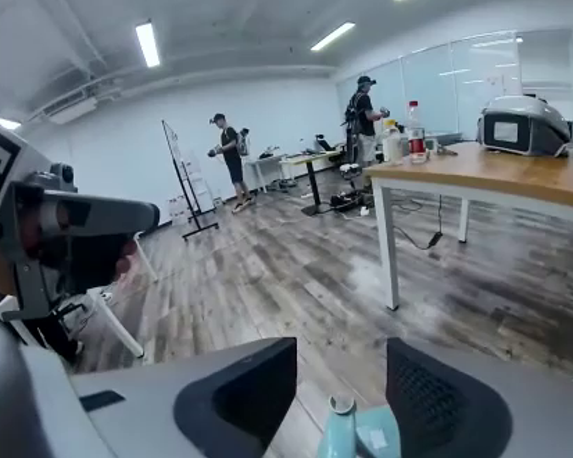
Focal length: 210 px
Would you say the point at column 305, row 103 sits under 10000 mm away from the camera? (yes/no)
yes

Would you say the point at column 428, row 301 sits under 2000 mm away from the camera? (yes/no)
yes

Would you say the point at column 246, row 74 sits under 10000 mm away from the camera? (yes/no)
yes

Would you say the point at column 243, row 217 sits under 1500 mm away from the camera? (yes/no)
no

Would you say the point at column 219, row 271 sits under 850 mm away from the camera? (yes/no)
no

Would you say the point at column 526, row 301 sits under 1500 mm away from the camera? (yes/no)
yes

